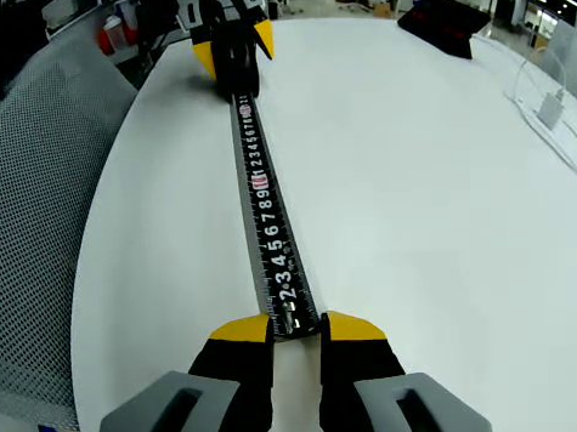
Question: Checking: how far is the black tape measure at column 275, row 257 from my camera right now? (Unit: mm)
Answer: Looking through the camera, the black tape measure at column 275, row 257 is about 140 mm away.

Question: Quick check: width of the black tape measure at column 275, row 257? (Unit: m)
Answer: Side to side, the width of the black tape measure at column 275, row 257 is about 0.028 m.

